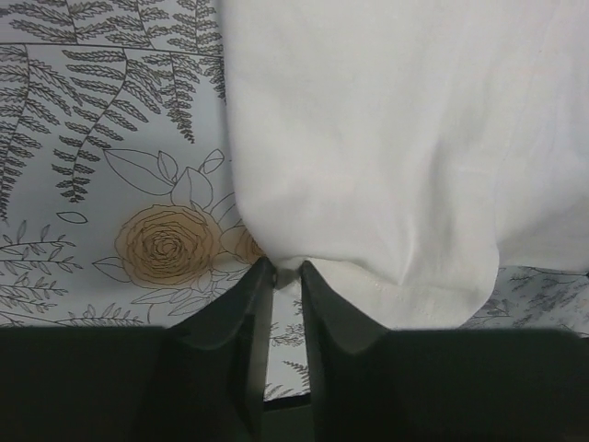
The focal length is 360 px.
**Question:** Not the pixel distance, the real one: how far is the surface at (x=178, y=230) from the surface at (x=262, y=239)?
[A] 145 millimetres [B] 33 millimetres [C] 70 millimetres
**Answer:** B

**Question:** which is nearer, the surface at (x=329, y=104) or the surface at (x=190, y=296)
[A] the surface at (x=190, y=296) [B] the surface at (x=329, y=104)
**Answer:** B

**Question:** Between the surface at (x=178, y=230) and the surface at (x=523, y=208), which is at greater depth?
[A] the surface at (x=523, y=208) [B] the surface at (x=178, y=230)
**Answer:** A

